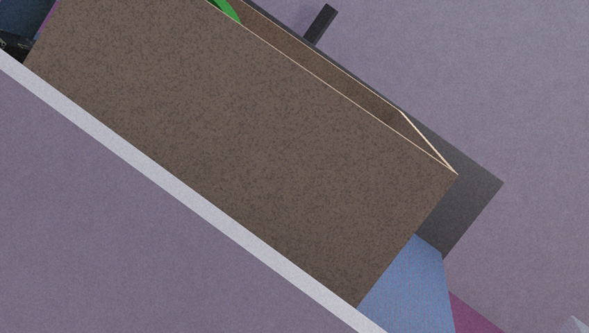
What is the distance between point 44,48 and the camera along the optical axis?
667 millimetres

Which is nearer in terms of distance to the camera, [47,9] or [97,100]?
[97,100]

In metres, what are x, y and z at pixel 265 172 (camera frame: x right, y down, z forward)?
(-0.028, 0.006, 0.708)

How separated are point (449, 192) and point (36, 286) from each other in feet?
4.27

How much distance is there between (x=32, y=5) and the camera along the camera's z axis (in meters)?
0.88

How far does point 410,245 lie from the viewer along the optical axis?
1.41 m

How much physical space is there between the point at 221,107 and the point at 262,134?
4.7 centimetres

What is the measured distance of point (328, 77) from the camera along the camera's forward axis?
98.0cm

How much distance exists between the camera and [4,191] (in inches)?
11.00

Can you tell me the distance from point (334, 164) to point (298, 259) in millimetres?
104

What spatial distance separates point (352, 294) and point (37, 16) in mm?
503

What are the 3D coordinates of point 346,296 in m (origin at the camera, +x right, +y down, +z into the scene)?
(0.053, 0.133, 0.749)

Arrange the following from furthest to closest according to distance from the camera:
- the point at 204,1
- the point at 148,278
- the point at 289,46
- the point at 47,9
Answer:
1. the point at 289,46
2. the point at 47,9
3. the point at 204,1
4. the point at 148,278

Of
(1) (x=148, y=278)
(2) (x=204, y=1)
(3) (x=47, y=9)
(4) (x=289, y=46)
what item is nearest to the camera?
(1) (x=148, y=278)

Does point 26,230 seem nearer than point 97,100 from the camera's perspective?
Yes

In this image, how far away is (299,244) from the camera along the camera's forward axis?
0.73 m

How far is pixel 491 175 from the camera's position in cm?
149.7

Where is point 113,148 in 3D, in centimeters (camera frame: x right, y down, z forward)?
(-6.7, -0.7, 27.4)

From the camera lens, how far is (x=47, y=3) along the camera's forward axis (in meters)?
0.89

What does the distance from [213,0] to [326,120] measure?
0.665ft

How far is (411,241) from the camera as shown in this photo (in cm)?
145.4

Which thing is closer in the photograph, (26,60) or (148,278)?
(148,278)

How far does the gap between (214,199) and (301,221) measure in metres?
0.09
